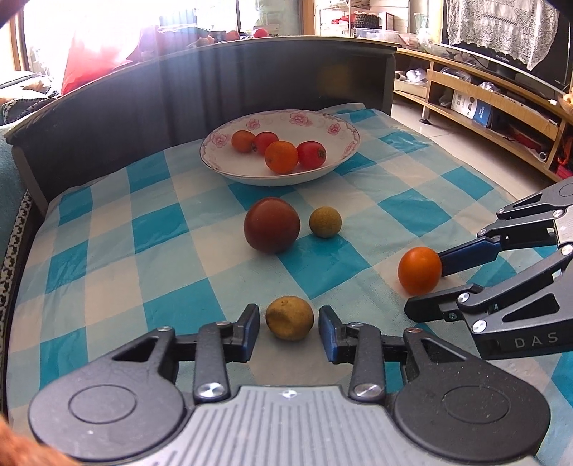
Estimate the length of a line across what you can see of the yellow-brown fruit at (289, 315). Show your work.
True span ≈ 2.7 cm
Endpoints: (289, 295), (289, 341)
Apparent span = 341 − 295 = 46 px
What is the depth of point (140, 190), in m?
0.282
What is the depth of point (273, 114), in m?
0.344
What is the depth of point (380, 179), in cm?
27.3
